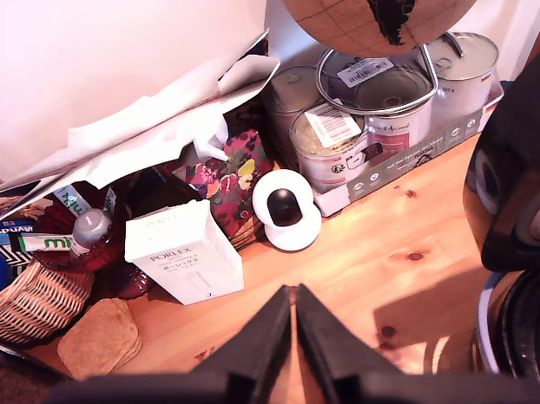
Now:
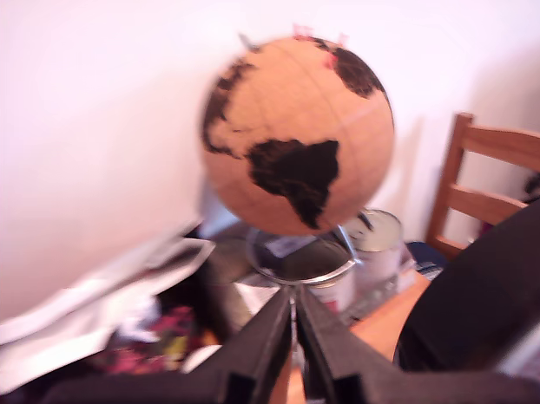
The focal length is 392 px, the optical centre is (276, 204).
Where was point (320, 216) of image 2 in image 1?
[405, 25]
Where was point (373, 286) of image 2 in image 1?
[452, 122]
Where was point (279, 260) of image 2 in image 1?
[351, 90]
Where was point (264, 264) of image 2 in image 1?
[335, 94]
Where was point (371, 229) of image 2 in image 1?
[460, 55]
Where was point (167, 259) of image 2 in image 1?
[235, 79]
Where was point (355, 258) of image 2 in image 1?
[437, 88]
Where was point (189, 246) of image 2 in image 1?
[257, 65]
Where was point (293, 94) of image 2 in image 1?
out of view
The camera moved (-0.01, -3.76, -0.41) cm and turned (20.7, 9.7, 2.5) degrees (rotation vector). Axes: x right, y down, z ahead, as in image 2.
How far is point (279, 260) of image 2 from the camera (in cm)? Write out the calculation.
Match in image 1: (351, 90)
Lens distortion: small
With the camera's turn undone = (351, 90) rotated by (-20.7, -9.7, -2.5) degrees = (280, 234)
Shift in y = 234 - 260 = -26 px
Pixels from centre = 234 - 204 = 30 px
Depth = (focal length × move down - pixels from centre × move ahead) / shift = (392 × (-3.76) - 30 × (-0.41)) / (-26) = (-1473.92 - (-12.3)) / (-26) = -1461.62 / (-26) = 56.2 cm
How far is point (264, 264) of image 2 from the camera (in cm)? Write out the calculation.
Match in image 1: (335, 94)
Lens distortion: small
With the camera's turn undone = (335, 94) rotated by (-20.7, -9.7, -2.5) degrees = (265, 238)
Shift in y = 238 - 264 = -26 px
Pixels from centre = 238 - 204 = 34 px
Depth = (focal length × move down - pixels from centre × move ahead) / shift = (392 × (-3.76) - 34 × (-0.41)) / (-26) = (-1473.92 - (-13.94)) / (-26) = -1459.98 / (-26) = 56.2 cm
